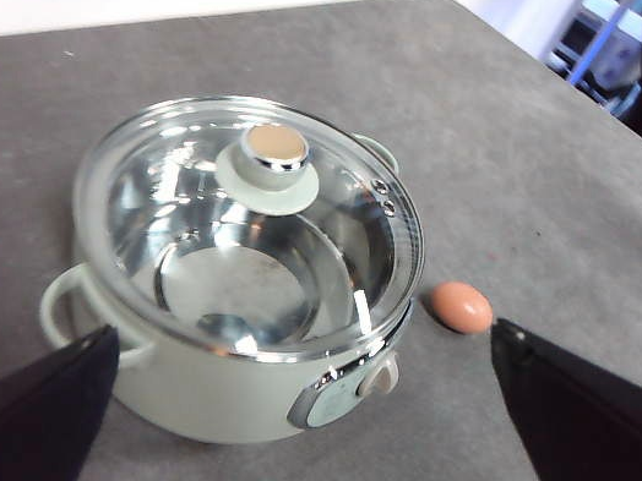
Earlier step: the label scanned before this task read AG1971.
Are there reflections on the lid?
Yes, several bright ones

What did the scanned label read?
AG1971

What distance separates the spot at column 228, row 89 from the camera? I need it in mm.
695 millimetres.

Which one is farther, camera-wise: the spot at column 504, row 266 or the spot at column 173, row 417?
The spot at column 504, row 266.

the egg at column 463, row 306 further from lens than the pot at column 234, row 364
Yes.

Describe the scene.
A pale green electric pot with a clear lid sits on a grey surface, with a brown egg beside it. The pot looks empty, and dark gripper fingers show at the lower left and right edges. Some blurry items are visible in the top right corner.

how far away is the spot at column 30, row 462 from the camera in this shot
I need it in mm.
95 millimetres.

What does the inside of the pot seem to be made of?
Shiny metal

